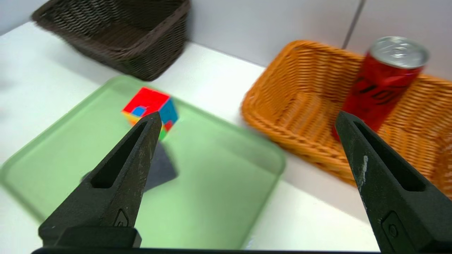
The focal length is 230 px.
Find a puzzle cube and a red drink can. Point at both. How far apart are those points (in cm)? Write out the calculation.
Puzzle cube: at (150, 106), depth ≈ 34.8 cm
Red drink can: at (383, 83), depth ≈ 24.1 cm
Gap across the image ≈ 28.3 cm
Depth gap = 34.8 - 24.1 = 10.7 cm
Distance = √(gap across the image² + depth gap²) = √(28.3² + 10.7²) = 30.3 cm
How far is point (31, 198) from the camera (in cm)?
33.2
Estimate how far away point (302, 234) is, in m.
0.285
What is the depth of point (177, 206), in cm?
31.2
